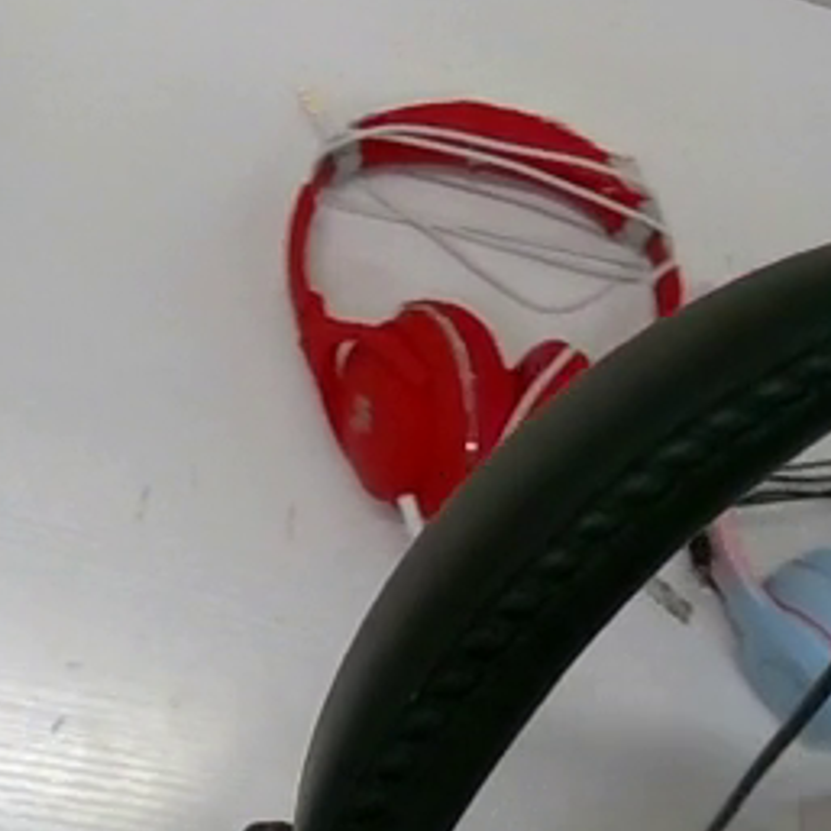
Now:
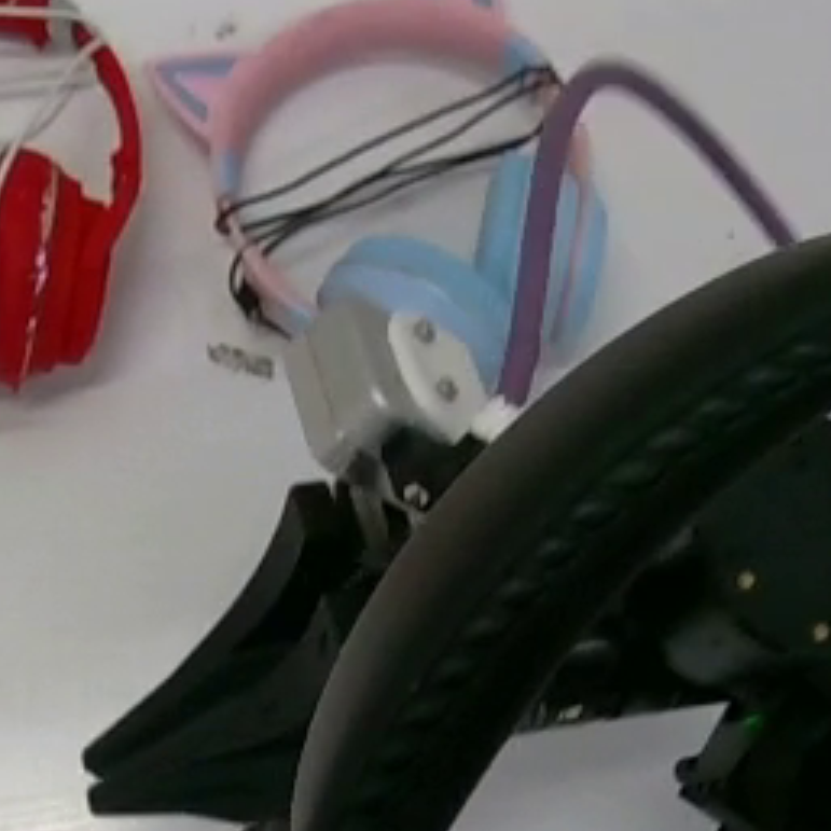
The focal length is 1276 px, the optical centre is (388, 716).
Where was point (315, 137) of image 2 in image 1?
hidden
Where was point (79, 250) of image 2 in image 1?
hidden
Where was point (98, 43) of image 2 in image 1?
[671, 263]
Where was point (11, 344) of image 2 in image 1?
hidden
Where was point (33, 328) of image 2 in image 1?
hidden
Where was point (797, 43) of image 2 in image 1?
out of view
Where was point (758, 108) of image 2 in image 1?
out of view
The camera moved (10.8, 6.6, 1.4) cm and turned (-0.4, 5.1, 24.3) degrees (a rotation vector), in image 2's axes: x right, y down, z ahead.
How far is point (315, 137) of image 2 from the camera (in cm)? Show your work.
Same point in image 1: hidden, so can't triangulate
Estimated depth: about 59.9 cm
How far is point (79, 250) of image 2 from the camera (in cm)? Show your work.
Same point in image 1: hidden, so can't triangulate
Estimated depth: about 49.9 cm
